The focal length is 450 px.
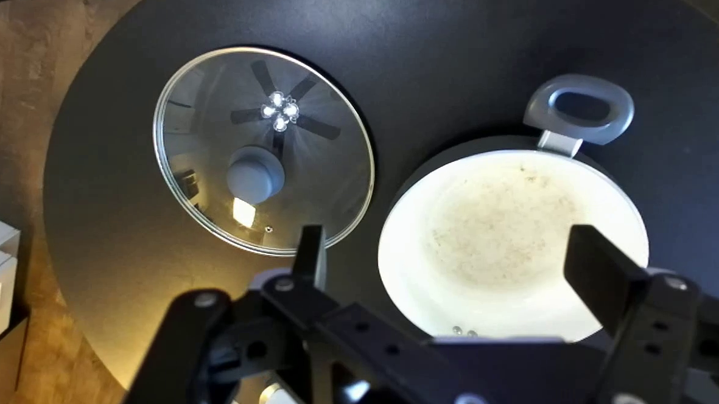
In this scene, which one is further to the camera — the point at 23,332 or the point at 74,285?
the point at 23,332

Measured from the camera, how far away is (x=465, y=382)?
0.074 meters

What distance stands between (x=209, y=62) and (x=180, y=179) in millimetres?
160

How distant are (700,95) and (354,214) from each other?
1.178 ft

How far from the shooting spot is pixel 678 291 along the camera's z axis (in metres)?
0.113

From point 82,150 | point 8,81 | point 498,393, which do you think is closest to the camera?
point 498,393

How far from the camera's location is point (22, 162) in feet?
5.318

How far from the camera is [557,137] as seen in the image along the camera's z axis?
0.390 metres

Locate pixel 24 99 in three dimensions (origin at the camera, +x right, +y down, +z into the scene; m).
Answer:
(-1.117, -0.343, 1.499)

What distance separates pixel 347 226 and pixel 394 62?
0.199 meters

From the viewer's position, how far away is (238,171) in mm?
472

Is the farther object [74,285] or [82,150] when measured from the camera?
[74,285]

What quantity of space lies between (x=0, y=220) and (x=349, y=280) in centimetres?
184.8

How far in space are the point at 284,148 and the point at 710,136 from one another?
0.429 m

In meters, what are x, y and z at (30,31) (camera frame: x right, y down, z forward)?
(-1.015, -0.526, 1.387)

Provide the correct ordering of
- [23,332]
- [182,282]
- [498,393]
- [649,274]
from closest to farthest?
[498,393], [649,274], [182,282], [23,332]

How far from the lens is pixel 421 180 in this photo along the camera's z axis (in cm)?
43.2

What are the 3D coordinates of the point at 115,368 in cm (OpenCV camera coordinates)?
(-43.5, 29.7, 80.0)

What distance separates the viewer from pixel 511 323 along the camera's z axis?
21.30 inches

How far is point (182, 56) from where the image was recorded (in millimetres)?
488

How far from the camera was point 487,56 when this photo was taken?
0.427 meters

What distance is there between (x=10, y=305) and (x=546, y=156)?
2.142 metres

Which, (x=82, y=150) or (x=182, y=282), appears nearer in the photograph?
(x=82, y=150)
